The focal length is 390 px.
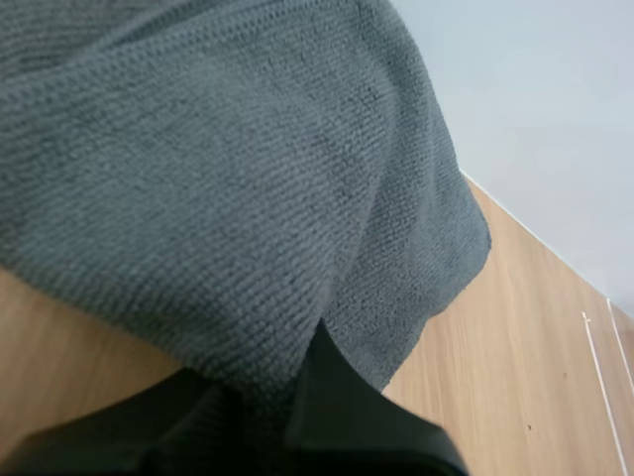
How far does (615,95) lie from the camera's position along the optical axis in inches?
9.86

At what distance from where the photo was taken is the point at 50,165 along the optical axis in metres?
0.092

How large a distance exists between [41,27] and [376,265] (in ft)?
0.410

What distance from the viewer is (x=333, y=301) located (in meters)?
0.140

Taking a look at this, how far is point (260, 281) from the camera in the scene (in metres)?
0.100

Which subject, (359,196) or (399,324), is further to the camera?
(399,324)

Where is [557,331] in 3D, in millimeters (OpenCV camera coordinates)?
(237, 97, 388)

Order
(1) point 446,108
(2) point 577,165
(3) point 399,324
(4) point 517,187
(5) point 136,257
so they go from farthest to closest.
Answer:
(4) point 517,187 > (2) point 577,165 > (1) point 446,108 > (3) point 399,324 > (5) point 136,257

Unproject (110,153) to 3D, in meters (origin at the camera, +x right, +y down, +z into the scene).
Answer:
(-0.055, -0.021, 0.098)

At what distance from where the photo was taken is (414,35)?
8.87 inches

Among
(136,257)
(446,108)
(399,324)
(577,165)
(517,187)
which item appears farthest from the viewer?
(517,187)

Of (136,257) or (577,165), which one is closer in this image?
(136,257)

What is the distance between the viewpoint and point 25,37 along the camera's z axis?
0.317ft

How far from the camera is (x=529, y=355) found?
0.319m

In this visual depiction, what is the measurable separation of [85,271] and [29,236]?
16 millimetres

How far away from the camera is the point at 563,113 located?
0.883ft

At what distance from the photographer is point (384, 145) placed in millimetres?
149

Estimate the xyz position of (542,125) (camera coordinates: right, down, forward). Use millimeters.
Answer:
(161, -81, 281)

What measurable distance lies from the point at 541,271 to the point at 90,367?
1.388 feet

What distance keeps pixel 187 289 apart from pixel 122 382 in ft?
0.129

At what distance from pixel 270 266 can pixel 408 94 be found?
10.2cm

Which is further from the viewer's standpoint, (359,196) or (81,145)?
(359,196)

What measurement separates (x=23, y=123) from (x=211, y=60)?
0.052 meters
